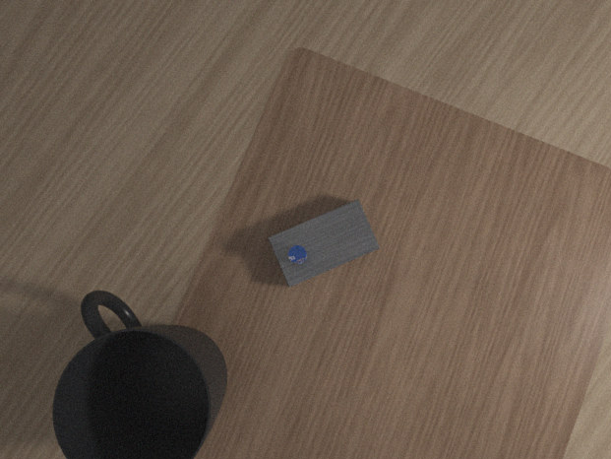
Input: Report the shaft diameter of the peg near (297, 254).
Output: Approximately 0.5 inches.
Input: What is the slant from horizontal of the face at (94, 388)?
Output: Approximately 86°.
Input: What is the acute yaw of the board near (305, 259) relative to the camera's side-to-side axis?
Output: Approximately 23°.
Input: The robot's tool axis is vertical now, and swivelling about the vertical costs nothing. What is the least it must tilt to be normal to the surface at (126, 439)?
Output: Approximately 85°.
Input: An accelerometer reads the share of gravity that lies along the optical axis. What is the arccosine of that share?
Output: Approximately 6°.
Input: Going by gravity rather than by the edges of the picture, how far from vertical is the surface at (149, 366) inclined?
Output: Approximately 90°.
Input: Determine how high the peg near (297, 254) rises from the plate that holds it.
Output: Approximately 0.5 inches.
